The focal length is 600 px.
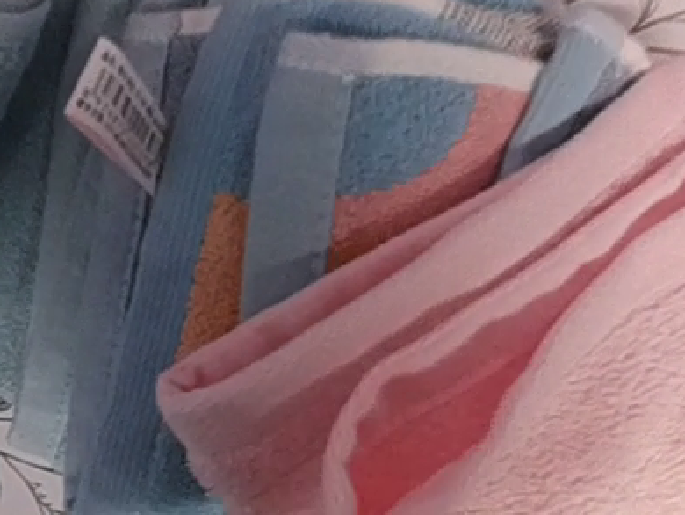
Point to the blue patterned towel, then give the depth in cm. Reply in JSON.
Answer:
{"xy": [276, 192], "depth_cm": 10.5}

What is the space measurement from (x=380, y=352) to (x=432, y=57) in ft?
0.17

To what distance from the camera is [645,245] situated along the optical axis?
10.4cm

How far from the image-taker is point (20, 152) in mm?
142

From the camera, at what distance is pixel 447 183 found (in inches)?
4.16

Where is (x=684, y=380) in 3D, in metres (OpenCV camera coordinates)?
(0.069, 0.025, 0.107)

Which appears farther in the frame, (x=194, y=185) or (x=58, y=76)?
(x=58, y=76)

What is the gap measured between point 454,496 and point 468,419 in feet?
0.05

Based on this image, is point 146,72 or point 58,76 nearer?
point 146,72

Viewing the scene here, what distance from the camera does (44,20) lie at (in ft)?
0.38

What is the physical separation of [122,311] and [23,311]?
0.07m

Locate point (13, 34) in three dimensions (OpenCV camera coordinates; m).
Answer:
(-0.067, -0.046, 0.104)

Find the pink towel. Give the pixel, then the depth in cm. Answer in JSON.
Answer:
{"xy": [592, 420], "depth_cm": 10.4}

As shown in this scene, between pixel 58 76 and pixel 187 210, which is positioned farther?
pixel 58 76

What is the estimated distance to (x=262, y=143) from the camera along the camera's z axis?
0.10 m

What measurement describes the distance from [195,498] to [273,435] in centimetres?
3.0

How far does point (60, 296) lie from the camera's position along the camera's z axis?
146 mm

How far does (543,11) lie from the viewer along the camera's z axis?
107 mm

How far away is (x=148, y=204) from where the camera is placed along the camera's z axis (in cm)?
11.5
